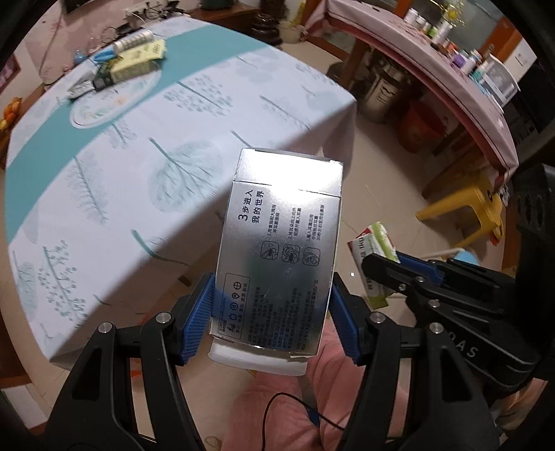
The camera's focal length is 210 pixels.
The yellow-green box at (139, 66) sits 27.2 cm from the camera.
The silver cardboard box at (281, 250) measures 6.3 cm across.
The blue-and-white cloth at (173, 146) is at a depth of 24.3 cm.
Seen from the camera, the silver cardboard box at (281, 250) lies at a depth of 11.2 cm.
